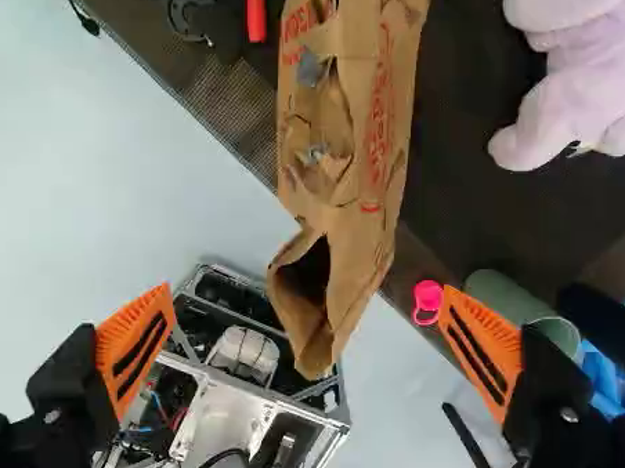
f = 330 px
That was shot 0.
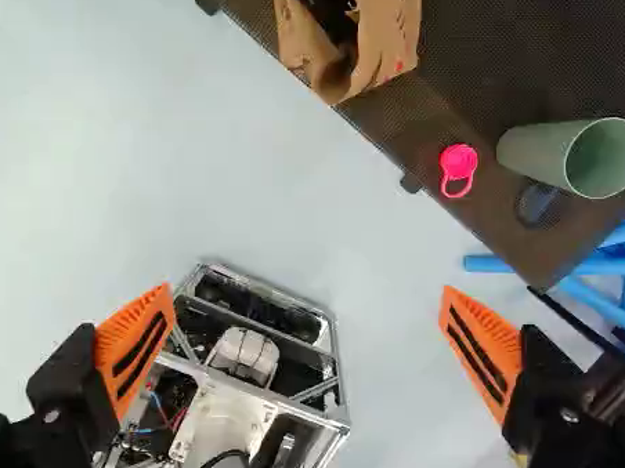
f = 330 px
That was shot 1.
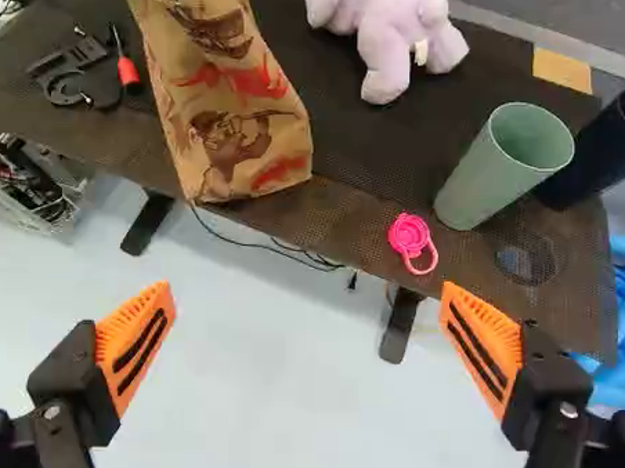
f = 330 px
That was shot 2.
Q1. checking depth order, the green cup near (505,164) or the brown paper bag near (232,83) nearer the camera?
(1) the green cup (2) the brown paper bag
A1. 2

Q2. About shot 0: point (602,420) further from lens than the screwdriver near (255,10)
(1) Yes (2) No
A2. 2

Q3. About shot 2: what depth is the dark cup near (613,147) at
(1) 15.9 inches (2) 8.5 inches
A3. 1

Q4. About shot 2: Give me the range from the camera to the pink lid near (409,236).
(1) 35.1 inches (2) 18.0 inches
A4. 2

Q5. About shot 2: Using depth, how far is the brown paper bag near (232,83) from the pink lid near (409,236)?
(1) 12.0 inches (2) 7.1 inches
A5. 1

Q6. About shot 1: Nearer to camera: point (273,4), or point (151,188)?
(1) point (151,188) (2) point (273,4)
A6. 2

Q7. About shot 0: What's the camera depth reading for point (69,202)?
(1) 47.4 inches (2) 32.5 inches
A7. 1

